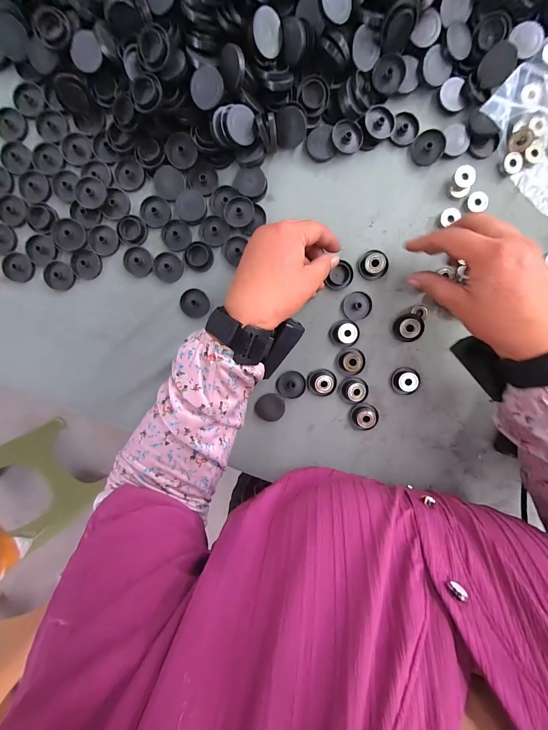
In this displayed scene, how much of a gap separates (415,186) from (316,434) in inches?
12.19

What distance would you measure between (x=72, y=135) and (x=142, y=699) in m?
0.47

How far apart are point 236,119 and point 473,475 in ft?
1.57

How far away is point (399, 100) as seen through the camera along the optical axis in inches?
11.84

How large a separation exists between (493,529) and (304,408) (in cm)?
19.7

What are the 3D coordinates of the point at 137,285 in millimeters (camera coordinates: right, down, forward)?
(-155, -91, 315)

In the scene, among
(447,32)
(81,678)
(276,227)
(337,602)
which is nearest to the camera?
(81,678)

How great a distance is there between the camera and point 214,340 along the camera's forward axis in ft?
0.80

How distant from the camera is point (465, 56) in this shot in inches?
11.22

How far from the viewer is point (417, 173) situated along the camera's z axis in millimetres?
311

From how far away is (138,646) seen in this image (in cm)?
15.6

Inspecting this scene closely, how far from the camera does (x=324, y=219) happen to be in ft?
1.03

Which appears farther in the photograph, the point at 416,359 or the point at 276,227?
the point at 416,359

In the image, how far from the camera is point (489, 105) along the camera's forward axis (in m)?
0.29

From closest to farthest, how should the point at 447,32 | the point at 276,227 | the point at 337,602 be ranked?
the point at 337,602, the point at 276,227, the point at 447,32

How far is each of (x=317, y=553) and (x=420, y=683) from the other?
78mm

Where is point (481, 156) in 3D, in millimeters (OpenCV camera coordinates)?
(229, -230, 305)

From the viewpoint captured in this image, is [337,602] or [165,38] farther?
[165,38]

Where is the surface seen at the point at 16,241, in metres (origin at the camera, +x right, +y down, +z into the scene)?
(-0.292, -0.140, 0.314)

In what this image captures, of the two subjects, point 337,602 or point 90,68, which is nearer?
point 337,602

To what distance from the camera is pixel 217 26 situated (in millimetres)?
260

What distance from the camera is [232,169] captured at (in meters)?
0.31

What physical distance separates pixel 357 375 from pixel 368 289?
102mm
